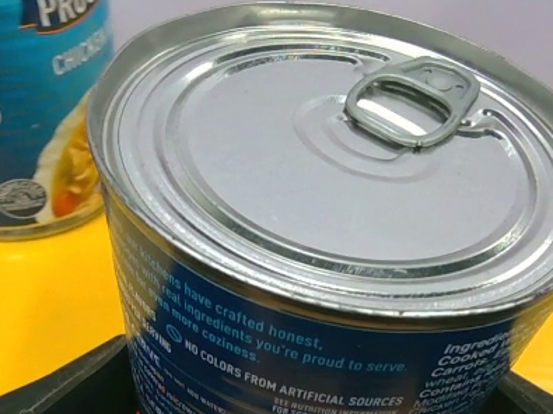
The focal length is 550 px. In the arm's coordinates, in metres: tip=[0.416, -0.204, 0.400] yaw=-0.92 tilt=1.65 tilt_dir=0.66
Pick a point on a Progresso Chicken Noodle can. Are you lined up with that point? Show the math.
Progresso Chicken Noodle can: at (354, 207)
Where the gripper would land if lowered straight down: (302, 358)
Error right in the picture ≈ -0.004 m
Error up in the picture ≈ -0.031 m, ignoring height (the point only appears above the landing spot because of the viewpoint)
Picture right, in the arm's axes = (cos(yaw), sin(yaw)) = (cos(-0.92), sin(-0.92)) = (0.606, -0.796)
Picture up, in the arm's axes = (-sin(yaw), cos(yaw)) = (0.796, 0.606)
Move = error right * picture right + error up * picture up = -0.004 * (0.606, -0.796) + (-0.031) * (0.796, 0.606) = (-0.027, -0.016) m
New position = tip + move = (0.416, -0.204) + (-0.027, -0.016) = (0.389, -0.220) m
Length of the move = sqrt((-0.027)^2 + (-0.016)^2) = 0.031 m
Lined up (within 0.02 m)? 0.031 >= 0.02, so no
